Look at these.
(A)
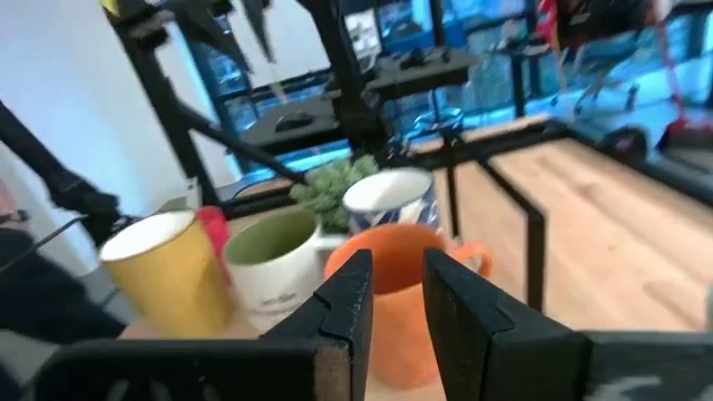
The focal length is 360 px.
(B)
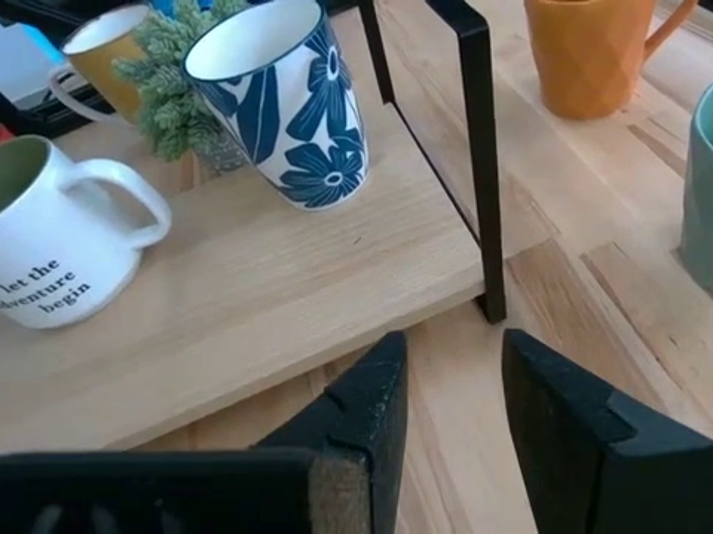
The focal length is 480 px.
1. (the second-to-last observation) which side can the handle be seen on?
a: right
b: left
a: right
